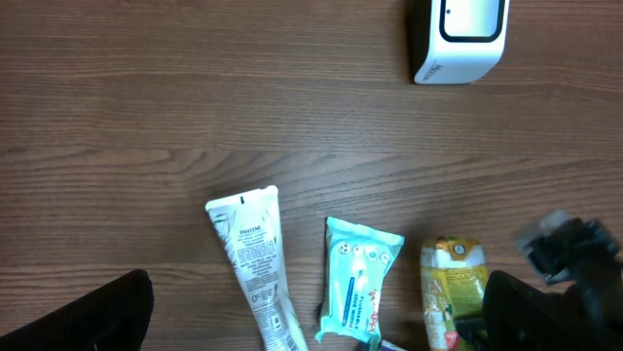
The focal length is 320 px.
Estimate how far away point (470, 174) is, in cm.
39.2
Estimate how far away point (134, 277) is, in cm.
8.8
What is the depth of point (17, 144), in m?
0.334
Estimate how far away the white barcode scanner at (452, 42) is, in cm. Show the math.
Real size ~ 10.0 cm
Edge pixels: (411, 42), (504, 42)
Size in pixels = 504 - 411 = 93 px
Distance from the camera = focal length * real size / size in pixels = 320 * 10.0 / 93 = 34.4 cm
